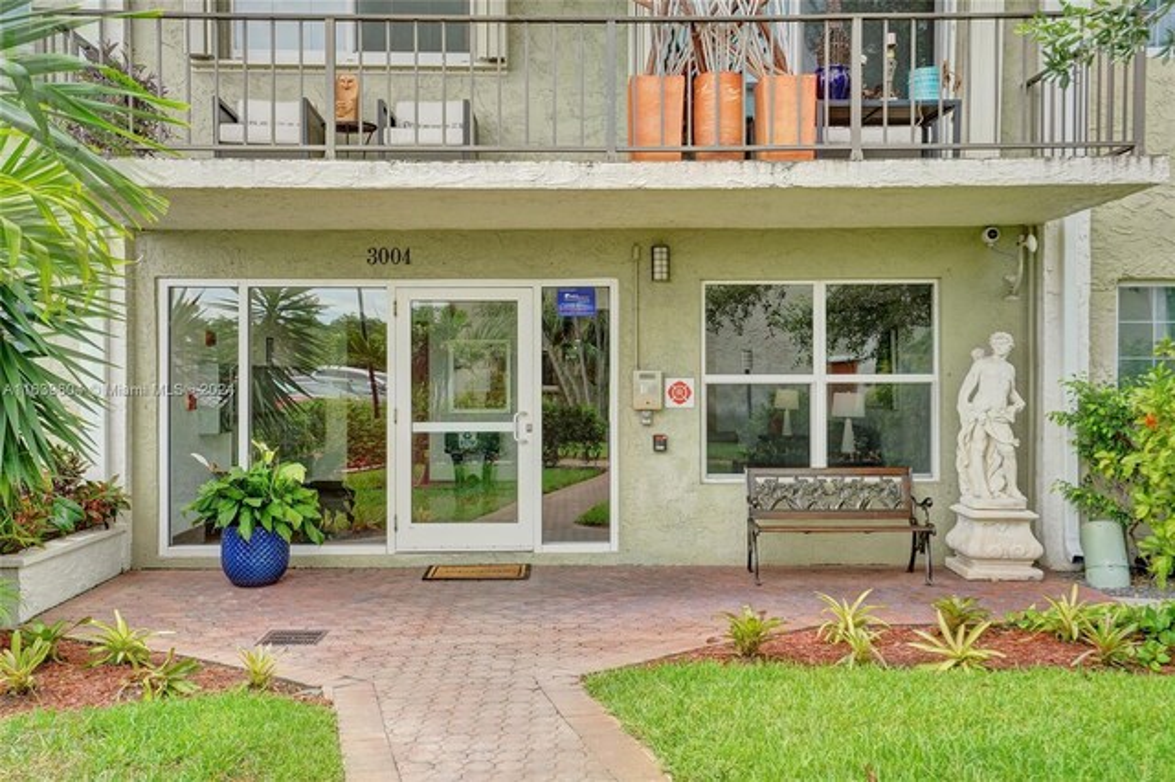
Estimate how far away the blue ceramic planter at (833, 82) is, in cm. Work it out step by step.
Edge pixels: (833, 63), (833, 100)
Physical span ≈ 29.9 cm
Span in pixels = 100 - 63 = 37 px
Focal length ≈ 870 px
Distance from the camera = focal length × physical span / span in pixels = 870 × 29.9 / 37 = 703.1 cm
